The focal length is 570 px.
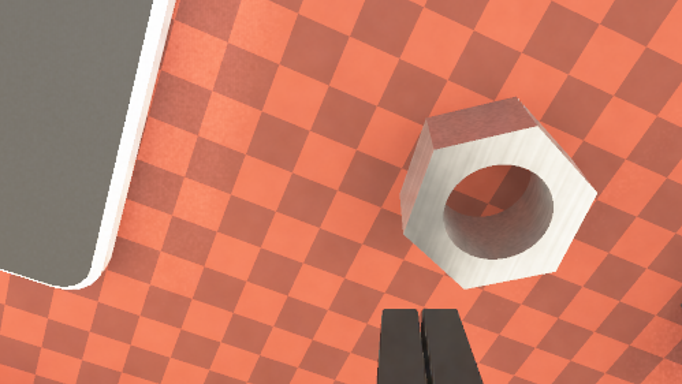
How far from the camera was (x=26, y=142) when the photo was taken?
0.376 ft

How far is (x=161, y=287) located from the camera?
14.0cm

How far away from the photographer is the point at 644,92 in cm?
11.2

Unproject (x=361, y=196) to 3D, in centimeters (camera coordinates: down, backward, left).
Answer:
(0.1, -12.6, -0.5)

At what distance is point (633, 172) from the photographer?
12.0 cm

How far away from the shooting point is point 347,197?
126 millimetres

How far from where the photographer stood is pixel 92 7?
0.334 ft

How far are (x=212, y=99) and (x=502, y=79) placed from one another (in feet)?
0.193

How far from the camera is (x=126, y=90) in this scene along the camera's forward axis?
10.9 centimetres

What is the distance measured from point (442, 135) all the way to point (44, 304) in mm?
108

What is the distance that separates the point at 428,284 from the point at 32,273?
0.298 feet

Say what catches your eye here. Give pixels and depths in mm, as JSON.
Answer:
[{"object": "nut", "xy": [511, 230], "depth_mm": 118}]

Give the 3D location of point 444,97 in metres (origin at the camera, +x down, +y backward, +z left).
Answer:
(-0.019, -0.115, -0.021)

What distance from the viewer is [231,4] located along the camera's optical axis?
0.108m

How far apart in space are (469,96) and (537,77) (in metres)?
0.014
